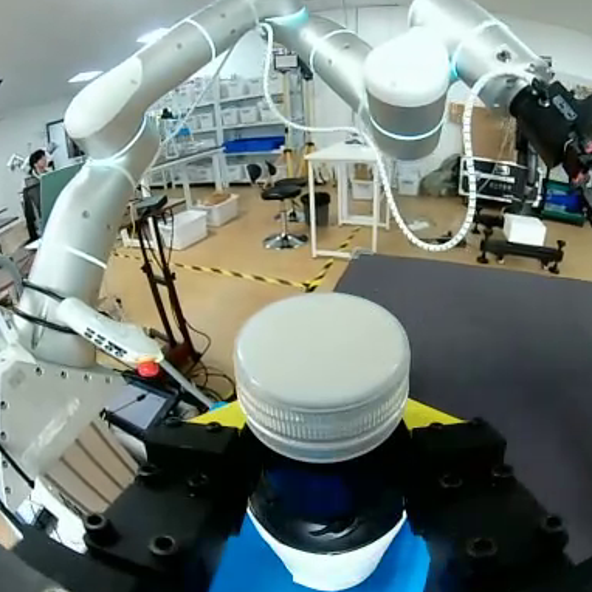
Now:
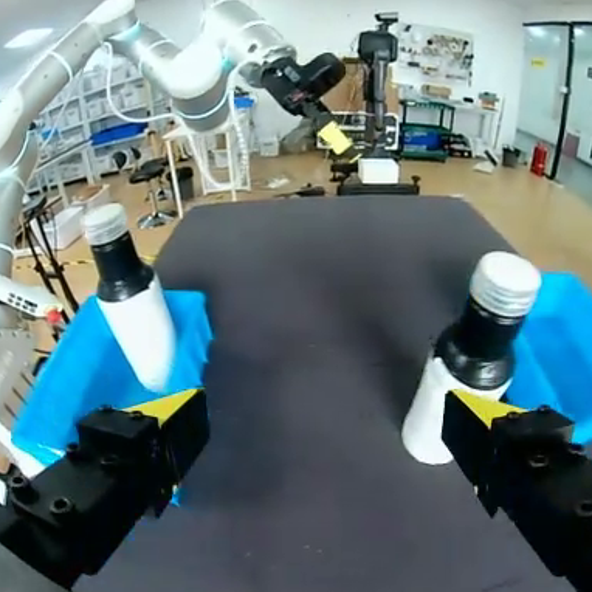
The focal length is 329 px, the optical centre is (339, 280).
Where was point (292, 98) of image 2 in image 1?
[583, 146]
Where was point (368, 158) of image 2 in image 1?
[515, 215]
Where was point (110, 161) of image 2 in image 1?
[242, 172]
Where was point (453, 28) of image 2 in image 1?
[590, 79]
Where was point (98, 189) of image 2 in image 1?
[225, 197]
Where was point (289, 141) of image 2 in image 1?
[428, 182]
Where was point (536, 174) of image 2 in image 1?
out of view
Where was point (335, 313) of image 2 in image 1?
[573, 469]
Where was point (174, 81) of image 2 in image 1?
[381, 79]
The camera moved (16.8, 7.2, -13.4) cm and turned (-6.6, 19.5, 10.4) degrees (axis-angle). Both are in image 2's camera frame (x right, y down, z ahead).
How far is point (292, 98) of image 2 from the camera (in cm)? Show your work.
Match in image 1: (583, 146)
Lens distortion: too large to triangulate
Depth by eye: about 38.9 cm
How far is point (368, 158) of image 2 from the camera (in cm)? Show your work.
Match in image 1: (515, 215)
Lens distortion: too large to triangulate
Depth by eye: about 251.4 cm
